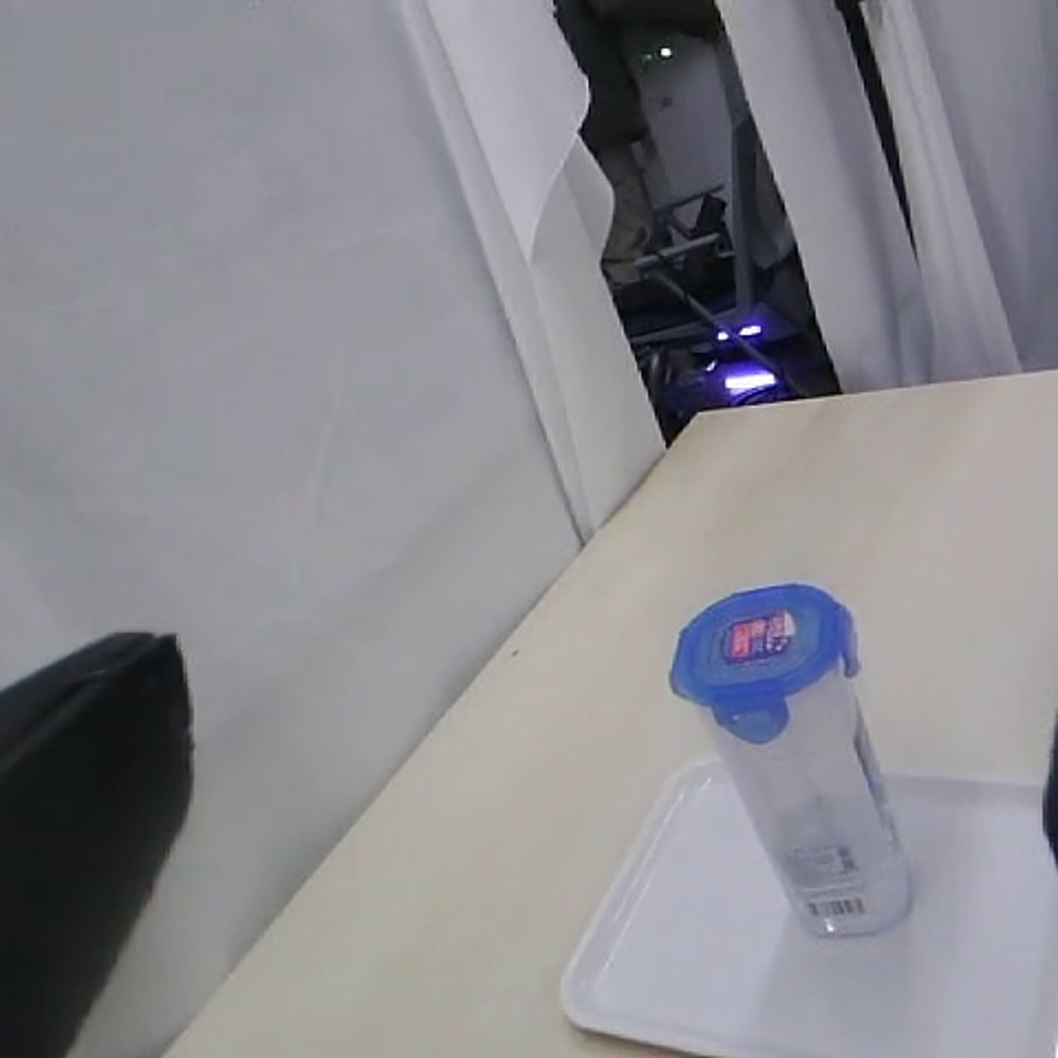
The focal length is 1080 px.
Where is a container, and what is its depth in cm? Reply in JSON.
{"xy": [818, 818], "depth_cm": 52.3}
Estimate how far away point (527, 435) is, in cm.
101.5
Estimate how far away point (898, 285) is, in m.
1.139
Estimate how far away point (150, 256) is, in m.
0.711
